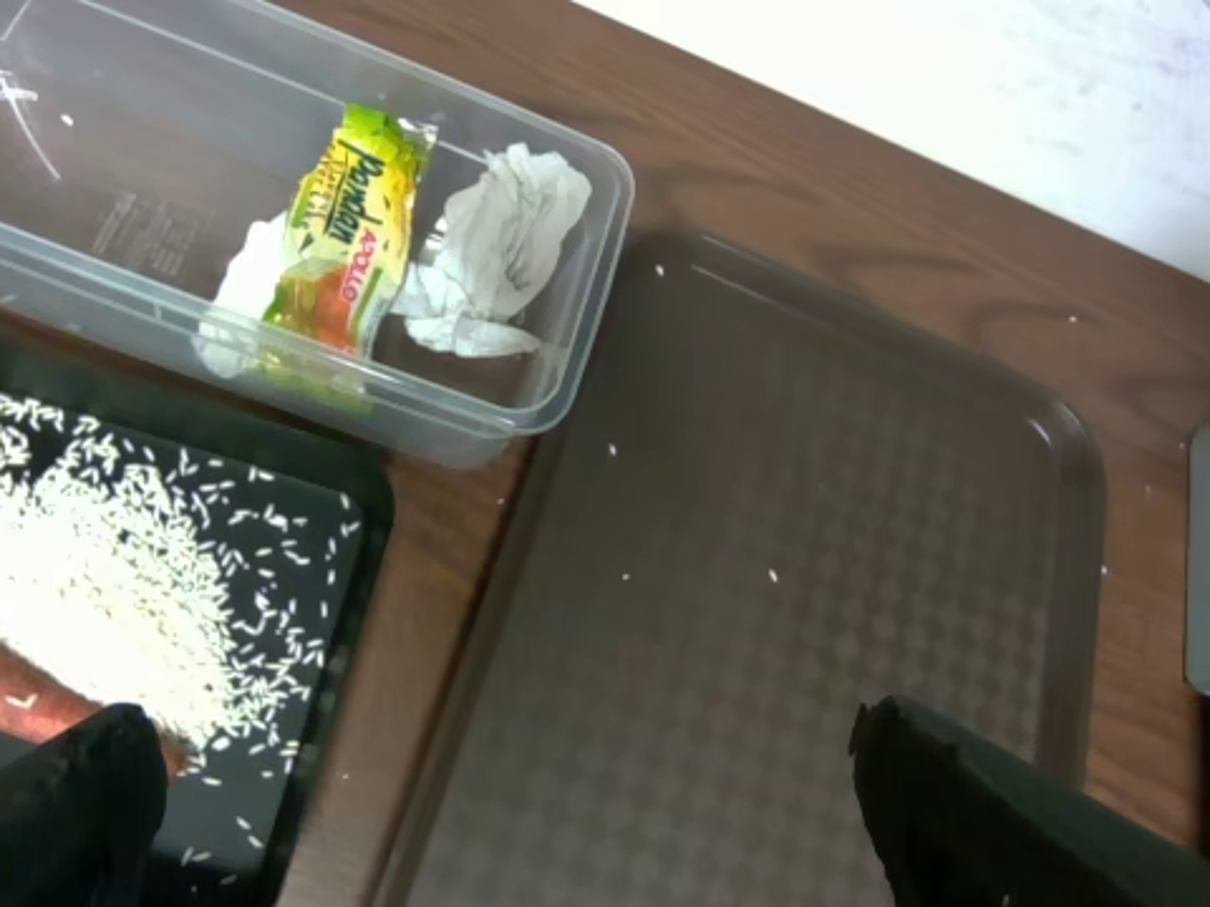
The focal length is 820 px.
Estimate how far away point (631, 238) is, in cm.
43.4
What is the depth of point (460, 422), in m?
0.307
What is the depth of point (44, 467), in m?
0.345
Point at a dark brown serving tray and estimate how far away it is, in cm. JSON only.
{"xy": [802, 545], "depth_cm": 40.7}
